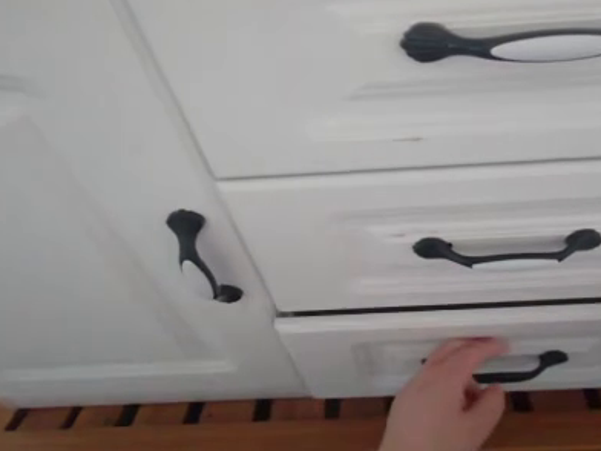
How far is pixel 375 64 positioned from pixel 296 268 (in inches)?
9.50

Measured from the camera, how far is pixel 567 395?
612 mm

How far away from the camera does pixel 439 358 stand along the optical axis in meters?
0.411

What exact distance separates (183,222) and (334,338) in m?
0.225

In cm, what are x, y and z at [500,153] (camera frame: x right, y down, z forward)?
(12.5, -5.9, 27.4)

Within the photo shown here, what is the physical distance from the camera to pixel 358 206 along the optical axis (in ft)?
1.094

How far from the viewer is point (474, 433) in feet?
1.225

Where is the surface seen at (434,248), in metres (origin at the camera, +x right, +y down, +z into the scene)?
(0.103, 0.022, 0.353)

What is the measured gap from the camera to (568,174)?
284mm

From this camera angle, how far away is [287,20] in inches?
8.46

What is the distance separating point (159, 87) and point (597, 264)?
358mm

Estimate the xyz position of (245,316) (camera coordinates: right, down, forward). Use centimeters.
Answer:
(-4.4, 10.7, 48.7)

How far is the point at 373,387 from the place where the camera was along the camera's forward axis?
1.842ft

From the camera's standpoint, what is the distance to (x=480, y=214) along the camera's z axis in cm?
32.4

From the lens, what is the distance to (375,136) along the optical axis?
270mm
